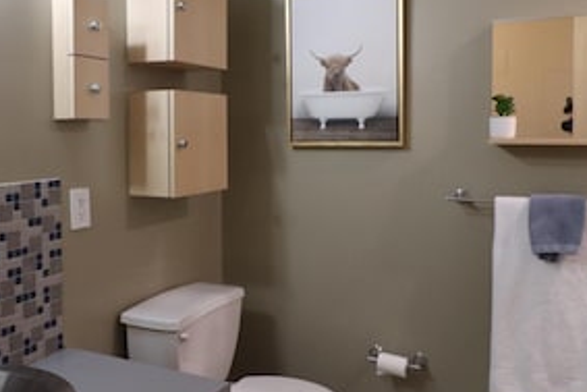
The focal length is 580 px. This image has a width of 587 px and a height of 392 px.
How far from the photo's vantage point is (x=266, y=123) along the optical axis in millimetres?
2612

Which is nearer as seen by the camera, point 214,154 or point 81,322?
point 81,322

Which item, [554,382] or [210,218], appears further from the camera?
[210,218]

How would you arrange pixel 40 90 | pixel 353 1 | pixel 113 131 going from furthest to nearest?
pixel 353 1, pixel 113 131, pixel 40 90

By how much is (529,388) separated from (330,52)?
4.81ft

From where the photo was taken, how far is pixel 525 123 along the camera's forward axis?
2.17 meters

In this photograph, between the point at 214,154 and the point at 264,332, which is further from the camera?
the point at 264,332

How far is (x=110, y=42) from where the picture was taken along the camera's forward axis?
1.96 m

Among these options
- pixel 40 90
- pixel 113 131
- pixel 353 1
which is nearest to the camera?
pixel 40 90

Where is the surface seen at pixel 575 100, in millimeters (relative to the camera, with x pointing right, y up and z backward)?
(954, 335, -2102)

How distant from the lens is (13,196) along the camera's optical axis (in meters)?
1.57

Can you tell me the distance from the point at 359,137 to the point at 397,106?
0.20 metres

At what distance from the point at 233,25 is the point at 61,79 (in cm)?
112

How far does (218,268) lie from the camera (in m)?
2.72

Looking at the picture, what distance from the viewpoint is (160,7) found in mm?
1983

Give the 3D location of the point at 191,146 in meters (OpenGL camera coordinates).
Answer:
(-0.38, 0.19, -2.13)

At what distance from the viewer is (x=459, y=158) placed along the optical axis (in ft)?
7.66

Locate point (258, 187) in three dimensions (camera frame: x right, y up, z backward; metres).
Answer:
(-0.17, 0.04, -2.65)

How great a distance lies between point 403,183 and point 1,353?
5.20 feet

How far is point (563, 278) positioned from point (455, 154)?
1.87 ft

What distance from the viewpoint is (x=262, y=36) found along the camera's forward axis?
8.45 feet

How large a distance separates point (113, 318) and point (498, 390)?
4.61ft

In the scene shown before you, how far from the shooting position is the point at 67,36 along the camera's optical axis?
165cm
